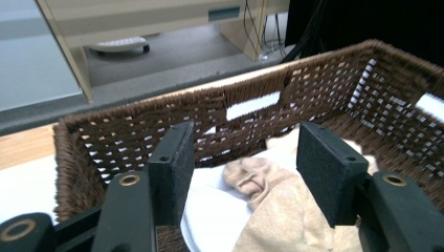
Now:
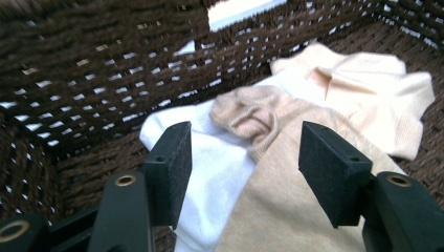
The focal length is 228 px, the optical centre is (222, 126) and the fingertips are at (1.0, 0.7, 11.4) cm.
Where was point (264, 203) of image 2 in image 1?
[257, 239]
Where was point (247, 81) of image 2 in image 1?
[249, 152]
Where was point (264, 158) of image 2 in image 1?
[258, 208]
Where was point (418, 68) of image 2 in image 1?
[372, 151]
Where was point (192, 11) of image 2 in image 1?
[217, 110]
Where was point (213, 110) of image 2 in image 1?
[224, 173]
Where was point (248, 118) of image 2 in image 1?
[249, 180]
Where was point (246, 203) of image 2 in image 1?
[245, 238]
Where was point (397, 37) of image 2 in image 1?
[358, 126]
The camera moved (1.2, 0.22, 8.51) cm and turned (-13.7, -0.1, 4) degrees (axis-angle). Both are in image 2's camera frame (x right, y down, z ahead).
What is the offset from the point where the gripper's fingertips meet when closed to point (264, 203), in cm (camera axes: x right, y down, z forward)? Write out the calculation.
Match in image 1: (257, 239)
Lens distortion: small
Without the rotation = (257, 239) rotated by (13.7, 0.1, -4) degrees = (260, 175)
Shift in y = 175 − 203 = -28 px
Pixels from centre = 175 − 126 = 49 px
Depth = (focal length × move down − pixels from centre × move ahead) / shift = (228 × 0.22 − 49 × 8.51) / (-28) = (50.16 − 416.99) / (-28) = -366.83 / (-28) = 13.1 cm
Right of the camera = (x − centre x) × depth / focal length = (264 − 222) × 13.1 / 228 = 2.4 cm
Down from the camera = (y − centre y) × depth / focal length = (203 − 126) × 13.1 / 228 = 4.4 cm
From the fingertips = (right, down, depth) − fingertips = (2.4, 4.4, 13.1) − (1.0, 0.7, 11.4) = (1.4, 3.7, 1.7) cm
Between the fingers? no
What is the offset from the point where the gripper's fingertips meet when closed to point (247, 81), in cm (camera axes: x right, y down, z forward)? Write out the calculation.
Match in image 1: (249, 152)
Lens distortion: small
Without the rotation = (249, 152) rotated by (13.7, 0.1, -4) degrees = (249, 95)
Shift in y = 95 − 81 = 14 px
Pixels from centre = 95 − 126 = -31 px
Depth = (focal length × move down − pixels from centre × move ahead) / shift = (228 × 0.22 − (-31) × 8.51) / 14 = (50.16 − (-263.81)) / 14 = 313.97 / 14 = 22.4 cm
Right of the camera = (x − centre x) × depth / focal length = (247 − 222) × 22.4 / 228 = 2.5 cm
Down from the camera = (y − centre y) × depth / focal length = (81 − 126) × 22.4 / 228 = -4.4 cm
From the fingertips = (right, down, depth) − fingertips = (2.5, -4.4, 22.4) − (1.0, 0.7, 11.4) = (1.5, -5.1, 11.0) cm
Between the fingers? no
